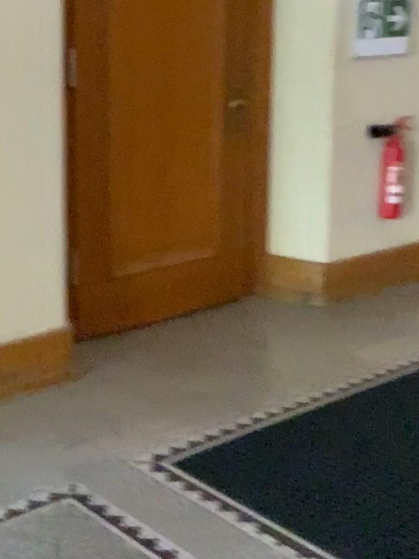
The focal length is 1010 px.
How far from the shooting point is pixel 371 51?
16.3ft

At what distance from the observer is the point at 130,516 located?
3071 millimetres

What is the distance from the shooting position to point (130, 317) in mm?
4667

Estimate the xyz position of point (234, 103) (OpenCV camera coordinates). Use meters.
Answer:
(0.12, -0.84, 4.83)

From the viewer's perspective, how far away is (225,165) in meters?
4.88

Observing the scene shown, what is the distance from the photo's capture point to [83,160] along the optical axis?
430 cm

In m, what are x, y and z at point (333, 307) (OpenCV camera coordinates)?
(0.60, 0.13, 5.04)

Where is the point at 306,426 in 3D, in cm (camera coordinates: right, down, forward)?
(34, 51, 371)

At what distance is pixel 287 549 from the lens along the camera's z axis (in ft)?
9.60

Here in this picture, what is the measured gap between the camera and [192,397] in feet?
12.9

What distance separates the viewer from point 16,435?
3.55 meters

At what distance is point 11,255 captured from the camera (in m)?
3.79
